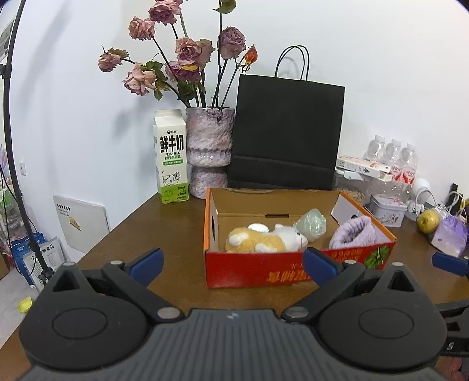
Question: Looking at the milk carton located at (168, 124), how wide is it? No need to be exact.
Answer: 7 cm.

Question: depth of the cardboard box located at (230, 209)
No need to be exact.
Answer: 50 cm.

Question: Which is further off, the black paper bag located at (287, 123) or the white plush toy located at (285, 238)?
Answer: The black paper bag.

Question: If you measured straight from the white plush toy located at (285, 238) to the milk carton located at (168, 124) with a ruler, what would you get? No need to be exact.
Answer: 36 cm.

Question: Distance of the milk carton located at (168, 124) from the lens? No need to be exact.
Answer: 48 cm.

